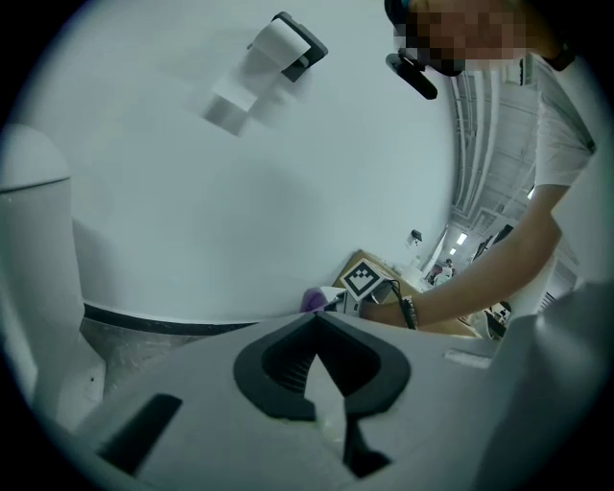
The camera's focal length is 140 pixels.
Seen from the camera, the spot at (315,205) lies at a depth of 0.55 m.
The distance from the camera to the spot at (384,237) comes out to 1.02 m.
From where the picture was taken, the spot at (325,280) is about 0.84 m away.
The distance from the camera to the spot at (321,225) is 0.62 m.
The distance from the camera to the spot at (345,136) comes out to 0.47 m.
